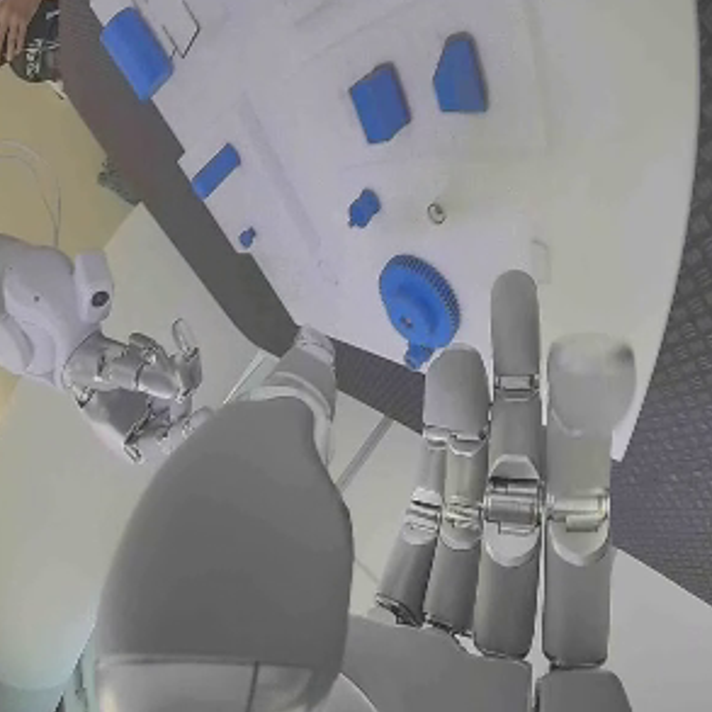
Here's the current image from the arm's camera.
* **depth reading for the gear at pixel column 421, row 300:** 204 millimeters
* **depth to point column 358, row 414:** 1373 millimeters
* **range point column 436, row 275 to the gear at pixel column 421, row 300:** 16 millimeters
